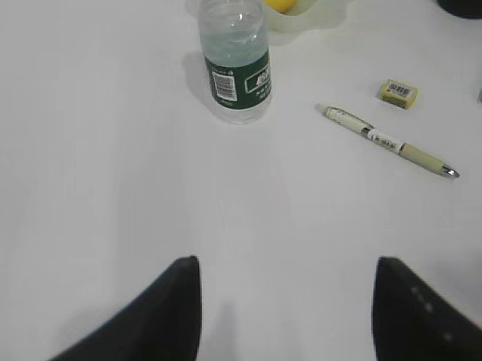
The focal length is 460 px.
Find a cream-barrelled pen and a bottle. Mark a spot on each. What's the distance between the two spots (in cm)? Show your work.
Cream-barrelled pen: at (407, 151), depth ≈ 42.0 cm
Bottle: at (233, 26), depth ≈ 36.7 cm
Gap across the image ≈ 18.3 cm
Depth gap = 42.0 − 36.7 = 5.3 cm
Distance = √(gap across the image² + depth gap²) = √(18.3² + 5.3²) = 19.1 cm
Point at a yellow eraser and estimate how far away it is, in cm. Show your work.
Position in the image: (396, 93)
Opposite edges: (381, 88), (414, 99)
Size in pixels = √((414 − 381)² + (99 − 88)²) = 35 px
Real size ≈ 3.4 cm
Distance = focal length × real size ÷ size in pixels = 460 × 3.4 ÷ 35 = 44.7 cm
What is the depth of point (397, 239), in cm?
37.5
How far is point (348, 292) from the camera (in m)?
0.351
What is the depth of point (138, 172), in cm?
42.5
